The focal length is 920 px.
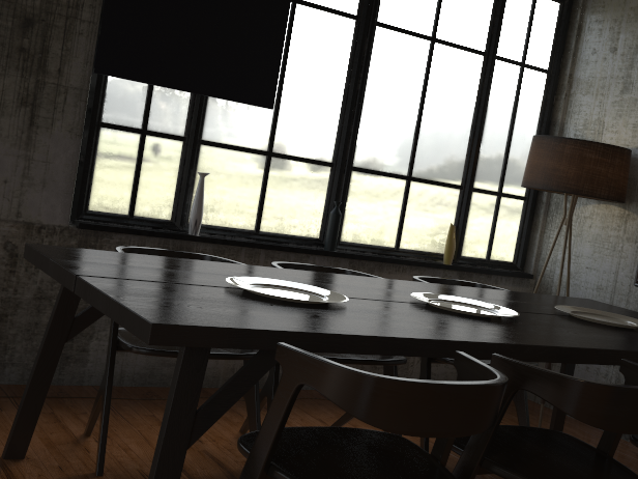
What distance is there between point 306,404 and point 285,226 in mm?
1221

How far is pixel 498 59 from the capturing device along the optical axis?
7086 mm

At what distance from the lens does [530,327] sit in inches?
164

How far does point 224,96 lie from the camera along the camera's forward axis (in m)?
5.89

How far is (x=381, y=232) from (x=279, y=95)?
132cm

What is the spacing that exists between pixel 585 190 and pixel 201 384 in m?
4.07

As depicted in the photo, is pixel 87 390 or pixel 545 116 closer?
pixel 87 390

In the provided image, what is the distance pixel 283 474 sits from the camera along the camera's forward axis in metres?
2.88

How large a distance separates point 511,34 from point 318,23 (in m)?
1.74

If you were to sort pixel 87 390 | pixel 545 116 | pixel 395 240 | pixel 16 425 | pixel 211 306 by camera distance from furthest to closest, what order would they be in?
pixel 545 116, pixel 395 240, pixel 87 390, pixel 16 425, pixel 211 306

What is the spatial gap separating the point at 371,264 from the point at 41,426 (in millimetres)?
2715

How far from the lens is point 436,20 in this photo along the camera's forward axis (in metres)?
6.73

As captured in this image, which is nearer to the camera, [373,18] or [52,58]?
[52,58]

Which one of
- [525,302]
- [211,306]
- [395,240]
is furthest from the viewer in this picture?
[395,240]

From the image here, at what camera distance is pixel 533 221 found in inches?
296

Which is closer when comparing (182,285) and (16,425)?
(182,285)

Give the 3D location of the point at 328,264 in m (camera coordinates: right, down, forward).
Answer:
(0.07, 0.18, 6.46)

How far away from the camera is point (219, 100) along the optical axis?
5.96 meters

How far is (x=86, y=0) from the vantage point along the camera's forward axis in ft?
17.5

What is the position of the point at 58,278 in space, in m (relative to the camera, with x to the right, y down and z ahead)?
(-1.03, 0.15, 3.67)

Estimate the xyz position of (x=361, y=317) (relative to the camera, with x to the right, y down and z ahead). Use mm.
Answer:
(169, 307, 3606)

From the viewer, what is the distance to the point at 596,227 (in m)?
7.01

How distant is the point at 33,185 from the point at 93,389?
1.29 m
